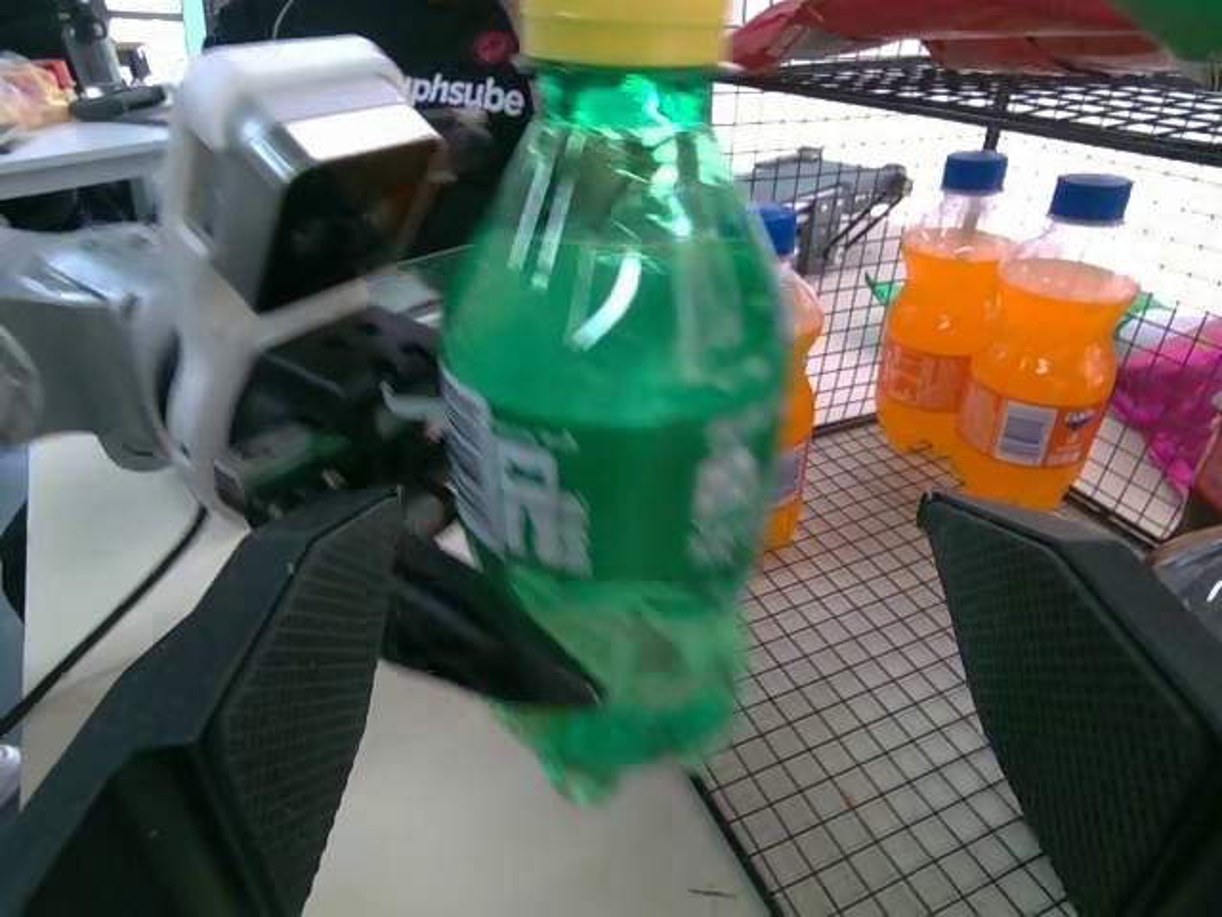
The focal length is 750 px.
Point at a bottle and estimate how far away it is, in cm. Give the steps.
Pixel: (1041, 381)
Endpoints: (999, 323), (1113, 354)
Span in pixels = sqrt((1113 - 999)^2 + (354 - 323)^2) = 118 px
Real span ≈ 5.0 cm
Depth = focal length * real span / span in pixels = 750 * 5.0 / 118 = 31.8 cm
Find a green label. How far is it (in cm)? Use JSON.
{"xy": [569, 501], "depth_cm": 12.4}
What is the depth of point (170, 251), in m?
0.153
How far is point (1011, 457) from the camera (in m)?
0.356
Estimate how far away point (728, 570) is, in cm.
14.1
